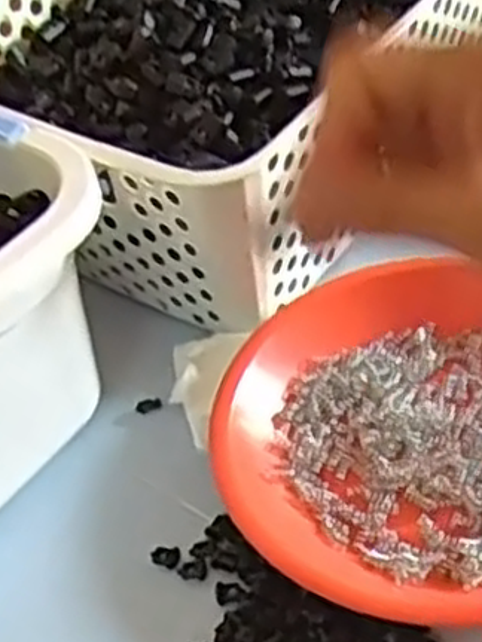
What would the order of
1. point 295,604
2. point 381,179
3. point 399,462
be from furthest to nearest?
point 399,462 > point 295,604 > point 381,179

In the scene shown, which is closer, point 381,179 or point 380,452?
point 381,179

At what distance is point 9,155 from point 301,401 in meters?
0.162

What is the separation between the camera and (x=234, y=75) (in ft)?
1.642

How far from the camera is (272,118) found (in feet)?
1.620

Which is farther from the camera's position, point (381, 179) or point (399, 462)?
point (399, 462)

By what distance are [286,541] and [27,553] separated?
0.378ft

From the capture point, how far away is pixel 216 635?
382mm

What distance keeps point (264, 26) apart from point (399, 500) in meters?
0.253

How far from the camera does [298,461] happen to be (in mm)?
438

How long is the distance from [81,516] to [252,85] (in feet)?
0.715

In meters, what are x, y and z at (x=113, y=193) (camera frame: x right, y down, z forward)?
(-0.055, -0.054, 0.462)

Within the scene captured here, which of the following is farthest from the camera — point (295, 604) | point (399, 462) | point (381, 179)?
point (399, 462)

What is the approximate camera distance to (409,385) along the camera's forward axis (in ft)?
1.508

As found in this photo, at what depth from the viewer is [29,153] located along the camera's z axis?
432 millimetres

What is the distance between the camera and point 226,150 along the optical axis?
0.482 m

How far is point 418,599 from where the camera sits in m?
0.370

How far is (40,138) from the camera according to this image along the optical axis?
1.427 ft

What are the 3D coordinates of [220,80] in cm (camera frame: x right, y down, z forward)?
(-0.8, -11.1, 49.5)

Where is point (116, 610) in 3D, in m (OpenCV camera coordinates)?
(-0.050, 0.117, 0.403)

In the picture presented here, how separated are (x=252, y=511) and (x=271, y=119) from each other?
192mm

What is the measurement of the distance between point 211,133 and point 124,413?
0.444 feet

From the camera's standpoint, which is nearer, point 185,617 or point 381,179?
point 381,179
